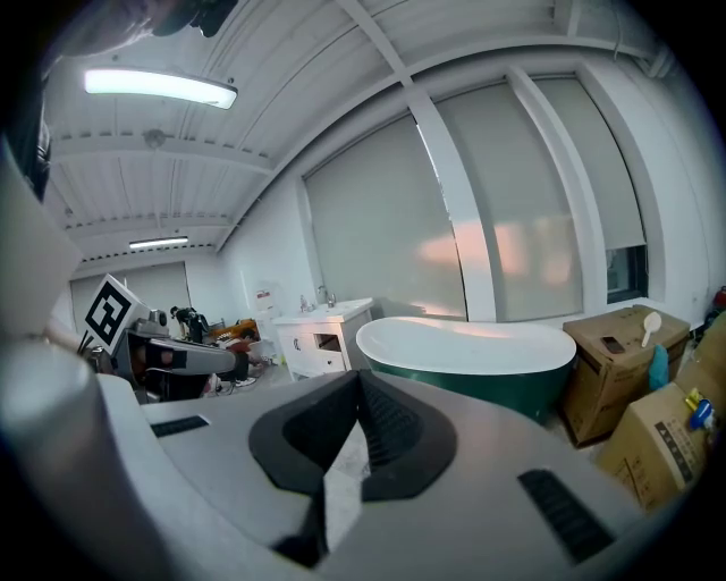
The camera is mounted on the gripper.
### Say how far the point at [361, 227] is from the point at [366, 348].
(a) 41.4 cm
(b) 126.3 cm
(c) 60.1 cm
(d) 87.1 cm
(b)

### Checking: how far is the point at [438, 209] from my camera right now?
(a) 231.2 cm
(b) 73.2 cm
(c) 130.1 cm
(c)

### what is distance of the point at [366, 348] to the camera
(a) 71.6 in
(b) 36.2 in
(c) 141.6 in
(b)

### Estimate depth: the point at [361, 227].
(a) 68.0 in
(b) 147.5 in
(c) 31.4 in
(a)

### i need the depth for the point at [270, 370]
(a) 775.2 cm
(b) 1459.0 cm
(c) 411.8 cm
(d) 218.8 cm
(d)

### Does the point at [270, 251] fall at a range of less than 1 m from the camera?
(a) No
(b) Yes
(a)

